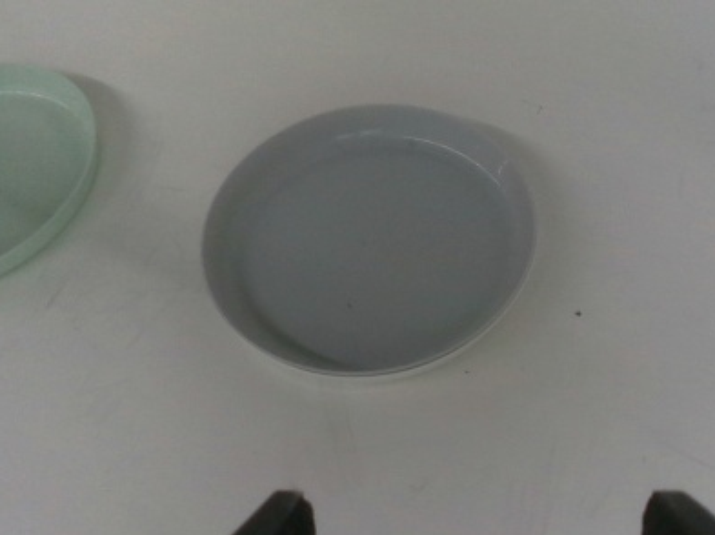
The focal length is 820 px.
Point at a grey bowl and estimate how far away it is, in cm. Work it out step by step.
Position in the image: (370, 230)
Edges: (204, 240), (533, 240)
Span in pixels = 533 - 204 = 329 px
True span ≈ 18.3 cm
Depth = focal length * true span / span in pixels = 820 * 18.3 / 329 = 45.6 cm
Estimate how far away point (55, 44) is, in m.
0.607
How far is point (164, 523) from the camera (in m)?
0.398
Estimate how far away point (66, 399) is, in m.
0.442
